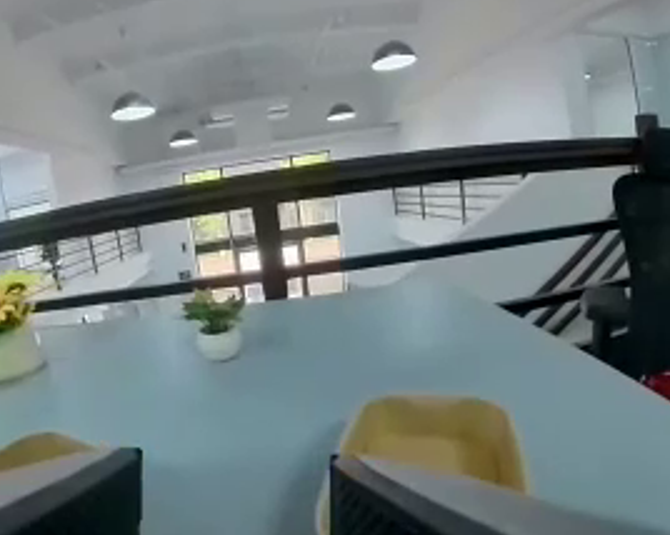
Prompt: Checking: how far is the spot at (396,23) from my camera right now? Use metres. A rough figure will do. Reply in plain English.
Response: About 4.95 metres from the camera.

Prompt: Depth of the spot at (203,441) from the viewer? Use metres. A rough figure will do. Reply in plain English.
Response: 0.32 metres.

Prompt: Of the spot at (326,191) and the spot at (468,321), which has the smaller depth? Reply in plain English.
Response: The spot at (468,321) is the nearer one.

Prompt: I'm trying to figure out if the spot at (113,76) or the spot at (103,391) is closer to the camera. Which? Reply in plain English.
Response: The spot at (103,391).

